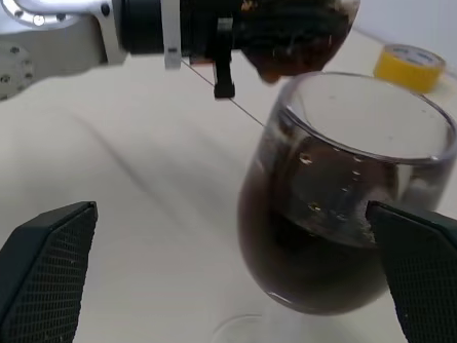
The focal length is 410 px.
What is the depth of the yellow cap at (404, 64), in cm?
56.6
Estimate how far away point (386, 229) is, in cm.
9.6
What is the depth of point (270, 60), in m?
0.270
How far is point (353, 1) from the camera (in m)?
0.249
